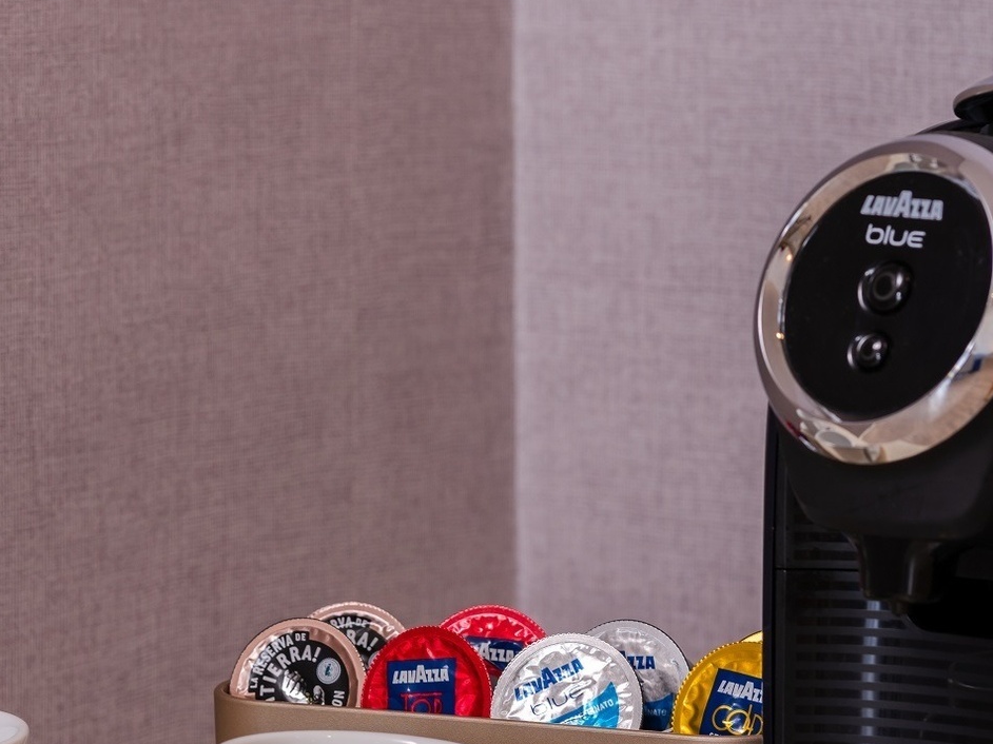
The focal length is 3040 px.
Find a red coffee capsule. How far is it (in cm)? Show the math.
Location: (428, 674)
Edge pixels: (365, 671), (488, 679)
Span in pixels = √((488 - 365)² + (679 - 671)²) = 123 px
True span ≈ 3.8 cm
Distance = focal length × true span / span in pixels = 3040 × 3.8 / 123 = 93.9 cm
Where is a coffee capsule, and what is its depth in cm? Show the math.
Location: (570, 685)
Edge pixels: (497, 681), (641, 689)
Span in pixels = √((641 - 497)² + (689 - 681)²) = 144 px
True span ≈ 4.4 cm
Distance = focal length × true span / span in pixels = 3040 × 4.4 / 144 = 92.9 cm
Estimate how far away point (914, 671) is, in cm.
83.9
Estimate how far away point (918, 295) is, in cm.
76.3
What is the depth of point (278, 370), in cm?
122.8
